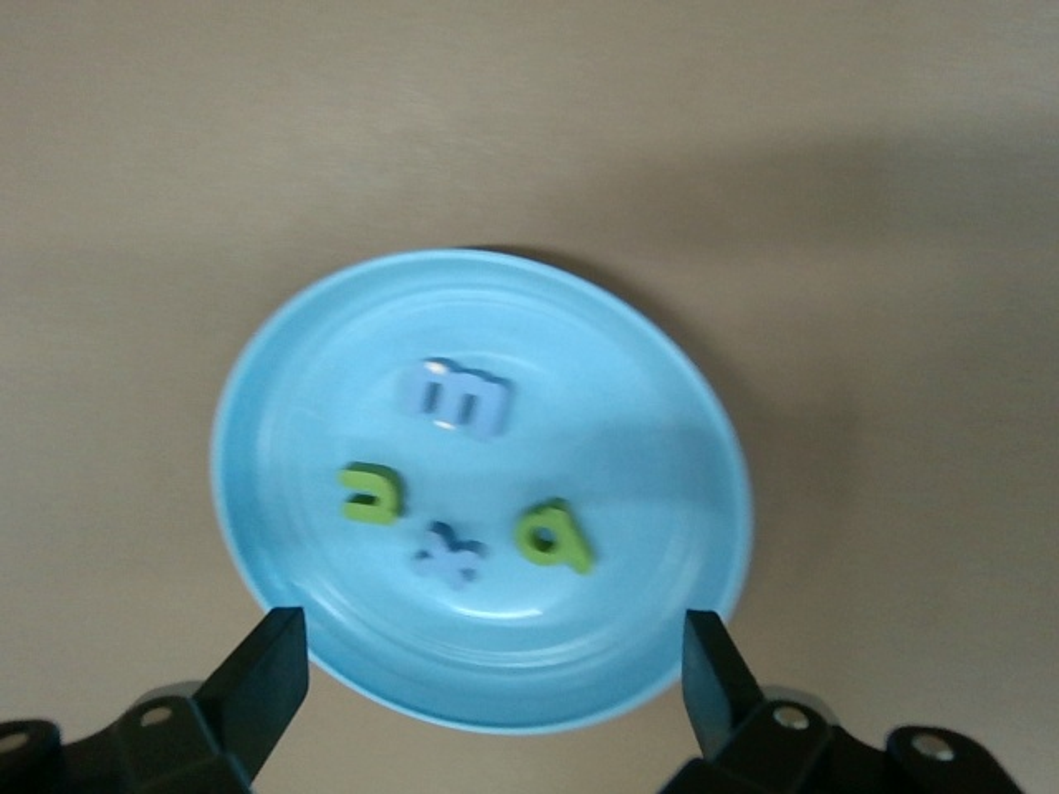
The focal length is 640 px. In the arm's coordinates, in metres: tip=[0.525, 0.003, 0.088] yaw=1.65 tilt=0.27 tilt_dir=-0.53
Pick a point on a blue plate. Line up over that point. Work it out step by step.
Blue plate: at (475, 463)
Spot straight below the gripper: (543, 494)
Gap right in the picture ≈ -0.027 m
Gap up in the picture ≈ 0.011 m
Picture right, in the arm's axes = (cos(yaw), sin(yaw)) = (cos(1.65), sin(1.65)) = (-0.079, 0.997)
Picture up, in the arm's axes = (-sin(yaw), cos(yaw)) = (-0.997, -0.079)
Move = gap right · picture right + gap up · picture up = -0.027 · (-0.079, 0.997) + 0.011 · (-0.997, -0.079) = (-0.009, -0.028) m
New position = tip + move = (0.525, 0.003) + (-0.009, -0.028) = (0.516, -0.025) m
Distance to move = √((-0.009)² + (-0.028)²) = 0.029 m
Lined up before moving (within 0.02 m)? 0.029 ≥ 0.02, so no
